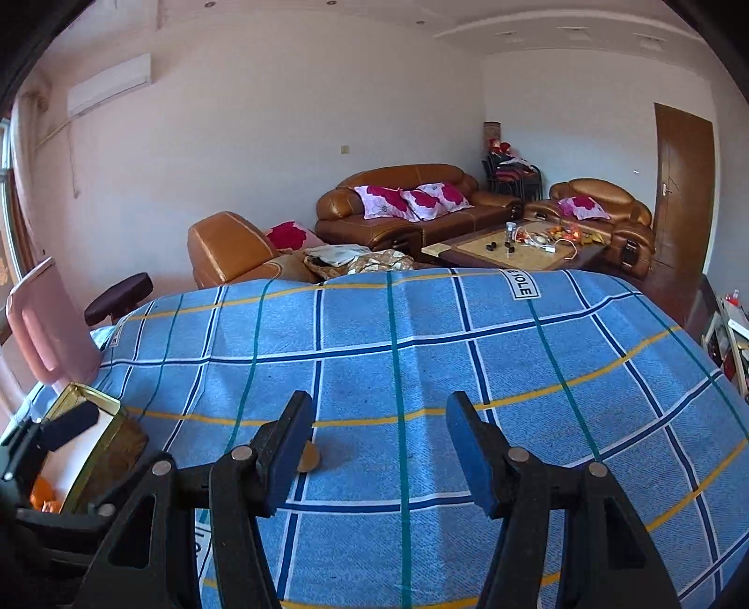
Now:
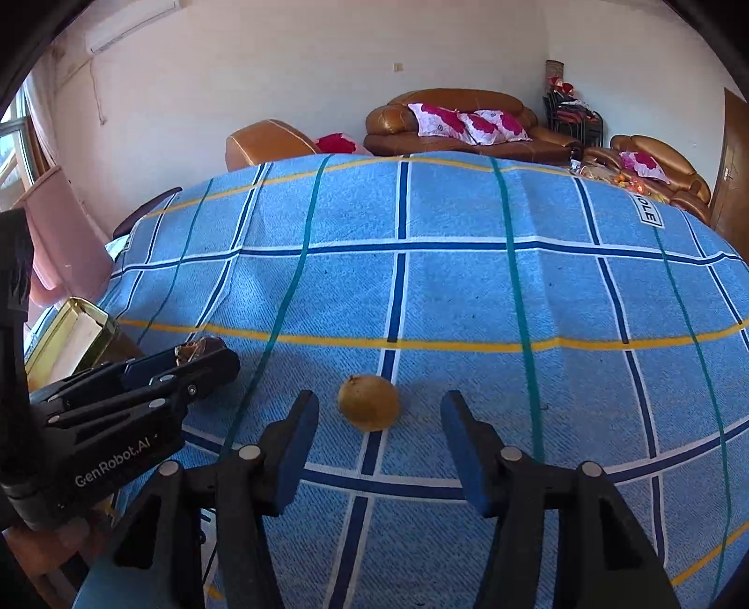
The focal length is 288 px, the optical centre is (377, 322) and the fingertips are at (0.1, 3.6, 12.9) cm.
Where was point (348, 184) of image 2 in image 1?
[281, 310]
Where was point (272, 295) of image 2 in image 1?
[234, 393]
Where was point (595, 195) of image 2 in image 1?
[471, 288]
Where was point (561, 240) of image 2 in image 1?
[436, 334]
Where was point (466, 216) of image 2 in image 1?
[362, 329]
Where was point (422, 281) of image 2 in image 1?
[331, 379]
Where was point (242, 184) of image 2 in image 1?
[206, 303]
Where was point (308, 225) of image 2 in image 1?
[255, 342]
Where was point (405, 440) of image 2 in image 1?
[320, 479]
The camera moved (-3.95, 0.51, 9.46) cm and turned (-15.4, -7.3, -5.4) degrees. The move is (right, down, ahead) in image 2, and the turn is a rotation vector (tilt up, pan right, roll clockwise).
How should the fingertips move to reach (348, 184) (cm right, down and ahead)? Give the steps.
Match in image 1: (281, 310)
Lens distortion: too large to triangulate
Estimated depth ≈ 21.9 cm
Right of the camera ≈ -2.5 cm
Down from the camera ≈ -11.4 cm
From the fingertips = (right, down, depth) − fingertips = (-2.5, -11.4, 21.9) − (0.1, 3.6, 12.9) = (-2.6, -15.0, 9.0) cm
Would the fingertips close on that exact spot? no
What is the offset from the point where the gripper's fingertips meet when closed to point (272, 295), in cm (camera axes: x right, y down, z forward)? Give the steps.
Match in image 1: (234, 393)
Lens distortion: too large to triangulate
Estimated depth ≈ 19.7 cm
Right of the camera ≈ -7.6 cm
Down from the camera ≈ -1.9 cm
From the fingertips = (right, down, depth) − fingertips = (-7.6, -1.9, 19.7) − (0.1, 3.6, 12.9) = (-7.7, -5.5, 6.8) cm
Would the fingertips close on that exact spot? no
